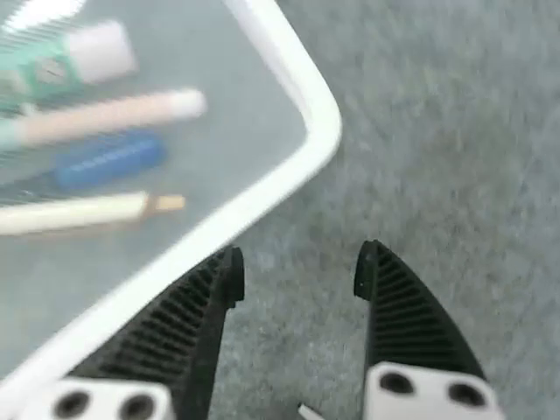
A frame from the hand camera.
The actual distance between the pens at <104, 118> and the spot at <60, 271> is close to 6.3 centimeters.
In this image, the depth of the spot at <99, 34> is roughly 16.1 centimeters.
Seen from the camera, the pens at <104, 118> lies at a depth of 16.1 centimeters.
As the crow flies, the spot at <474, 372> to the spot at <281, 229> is 10.1 centimeters.
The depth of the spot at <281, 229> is 17.0 centimeters.
